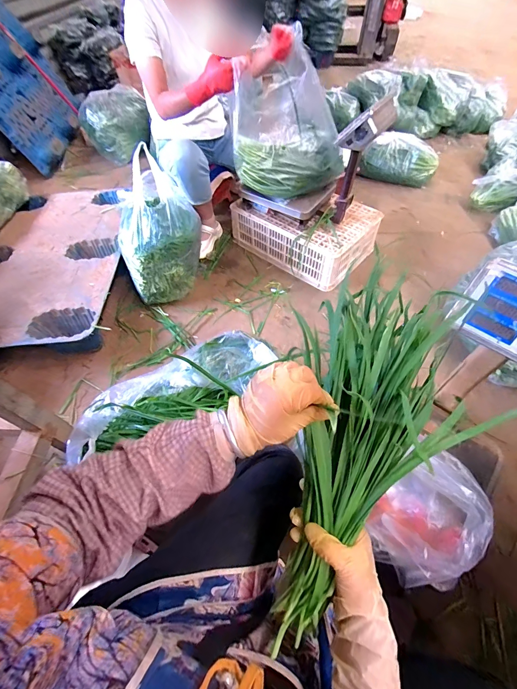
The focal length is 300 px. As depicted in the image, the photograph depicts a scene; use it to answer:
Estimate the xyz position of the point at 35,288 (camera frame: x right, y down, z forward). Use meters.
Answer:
(-0.857, -0.215, 1.155)

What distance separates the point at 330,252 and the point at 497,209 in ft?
3.342

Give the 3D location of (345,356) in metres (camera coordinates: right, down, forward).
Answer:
(0.108, 0.014, 0.373)

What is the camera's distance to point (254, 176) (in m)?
1.117

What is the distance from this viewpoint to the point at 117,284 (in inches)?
50.26

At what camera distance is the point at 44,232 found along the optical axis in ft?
4.390

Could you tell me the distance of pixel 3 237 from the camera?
1.334m

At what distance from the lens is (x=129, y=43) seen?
1.036 meters

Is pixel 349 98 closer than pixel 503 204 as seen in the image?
No

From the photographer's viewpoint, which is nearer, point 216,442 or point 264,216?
point 216,442

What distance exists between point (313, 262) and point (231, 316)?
392 millimetres

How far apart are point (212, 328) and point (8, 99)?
1.849 metres

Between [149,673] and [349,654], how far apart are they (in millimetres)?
203

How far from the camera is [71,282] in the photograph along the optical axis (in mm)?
1149

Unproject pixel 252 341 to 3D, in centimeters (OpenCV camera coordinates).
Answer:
(-1.7, -0.8, 86.1)

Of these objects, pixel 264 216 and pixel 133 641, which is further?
pixel 264 216

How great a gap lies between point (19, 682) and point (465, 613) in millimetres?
869

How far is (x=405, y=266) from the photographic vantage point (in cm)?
135.7

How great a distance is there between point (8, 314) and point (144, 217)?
23.09 inches

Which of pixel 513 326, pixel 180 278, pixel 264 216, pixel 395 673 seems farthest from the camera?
pixel 264 216

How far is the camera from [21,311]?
104.0 cm

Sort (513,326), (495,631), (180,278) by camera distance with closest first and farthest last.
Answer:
1. (513,326)
2. (495,631)
3. (180,278)

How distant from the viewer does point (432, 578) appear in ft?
1.424
